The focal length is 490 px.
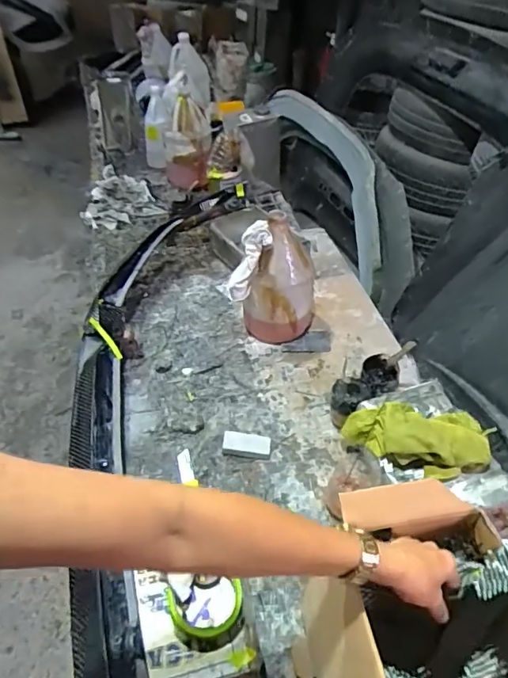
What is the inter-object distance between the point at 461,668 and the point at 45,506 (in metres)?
0.504

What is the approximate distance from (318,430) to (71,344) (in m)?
1.520

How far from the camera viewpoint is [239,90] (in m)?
2.082

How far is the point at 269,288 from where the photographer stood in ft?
3.363

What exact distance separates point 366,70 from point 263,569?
2.709 metres

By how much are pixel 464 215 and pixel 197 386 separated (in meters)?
1.270

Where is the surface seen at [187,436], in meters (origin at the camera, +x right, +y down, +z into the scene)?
(-0.125, 0.184, 0.930)

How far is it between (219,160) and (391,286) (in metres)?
0.992

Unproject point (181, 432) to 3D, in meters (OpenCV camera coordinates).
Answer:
(-0.137, 0.176, 0.936)

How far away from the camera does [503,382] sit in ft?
5.421

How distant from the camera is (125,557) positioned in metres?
0.369

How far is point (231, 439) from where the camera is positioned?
2.957 feet

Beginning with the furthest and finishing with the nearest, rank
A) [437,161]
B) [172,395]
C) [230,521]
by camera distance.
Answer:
[437,161]
[172,395]
[230,521]

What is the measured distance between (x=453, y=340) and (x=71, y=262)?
180.4 centimetres

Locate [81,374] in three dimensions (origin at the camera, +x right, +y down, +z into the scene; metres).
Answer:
(-0.315, 0.064, 0.904)

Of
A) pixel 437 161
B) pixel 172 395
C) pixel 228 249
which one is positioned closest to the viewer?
pixel 172 395

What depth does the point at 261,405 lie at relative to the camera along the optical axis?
100.2 centimetres

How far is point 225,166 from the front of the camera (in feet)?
5.123

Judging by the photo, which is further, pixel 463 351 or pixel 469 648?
pixel 463 351

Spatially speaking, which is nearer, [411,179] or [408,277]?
[408,277]

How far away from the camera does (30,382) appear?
2089 millimetres

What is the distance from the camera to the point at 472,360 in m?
1.758
